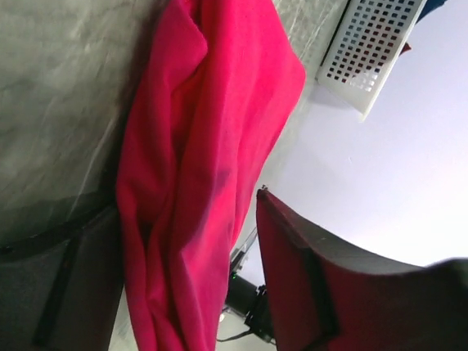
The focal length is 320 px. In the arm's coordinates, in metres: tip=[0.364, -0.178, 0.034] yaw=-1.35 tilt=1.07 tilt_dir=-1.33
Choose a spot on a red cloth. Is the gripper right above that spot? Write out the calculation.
Red cloth: pixel (222, 84)
Where the gripper would land: (194, 194)
Error right in the picture ~ 0.013 m
Error up in the picture ~ 0.055 m
Picture right, in the arm's axes = (cos(yaw), sin(yaw)) = (cos(-1.35), sin(-1.35)) = (0.219, -0.976)
Picture up, in the arm's axes = (-sin(yaw), cos(yaw)) = (0.976, 0.219)
Move = error right * picture right + error up * picture up = 0.013 * (0.219, -0.976) + 0.055 * (0.976, 0.219) = (0.057, -0.001) m
New position = tip + move = (0.364, -0.178) + (0.057, -0.001) = (0.421, -0.179) m
Length of the move = sqrt(0.057**2 + (-0.001)**2) = 0.057 m
Lined up (within 0.02 m)? 0.057 >= 0.02, so no
